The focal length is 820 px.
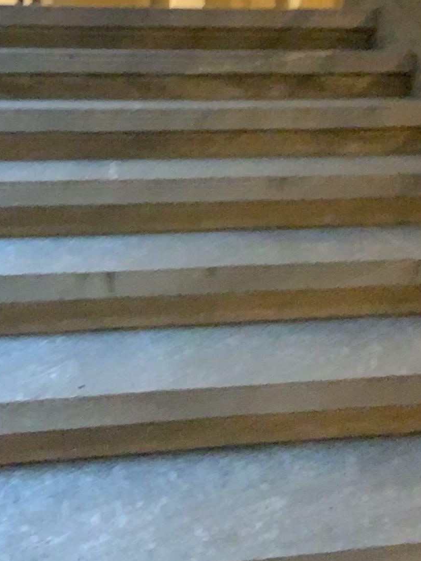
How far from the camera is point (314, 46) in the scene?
2.90m

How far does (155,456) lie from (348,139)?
1342mm

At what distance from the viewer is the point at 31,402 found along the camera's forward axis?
1.52 m

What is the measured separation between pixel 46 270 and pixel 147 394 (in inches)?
17.1

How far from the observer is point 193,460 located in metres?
1.61

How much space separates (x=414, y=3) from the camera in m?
3.01

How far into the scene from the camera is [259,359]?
1693 millimetres

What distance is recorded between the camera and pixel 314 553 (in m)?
1.36

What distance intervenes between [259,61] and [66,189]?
0.99 meters

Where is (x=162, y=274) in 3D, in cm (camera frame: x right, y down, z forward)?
(-11, -1, 187)

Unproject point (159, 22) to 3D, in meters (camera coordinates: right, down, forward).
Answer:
(-0.18, -0.90, 2.84)

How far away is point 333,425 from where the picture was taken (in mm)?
1691

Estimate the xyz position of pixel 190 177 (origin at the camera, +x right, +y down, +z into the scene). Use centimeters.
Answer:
(-5, -27, 213)

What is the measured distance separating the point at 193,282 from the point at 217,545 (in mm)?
692

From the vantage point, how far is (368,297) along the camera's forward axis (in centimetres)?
199

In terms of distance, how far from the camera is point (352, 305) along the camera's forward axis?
78.3 inches
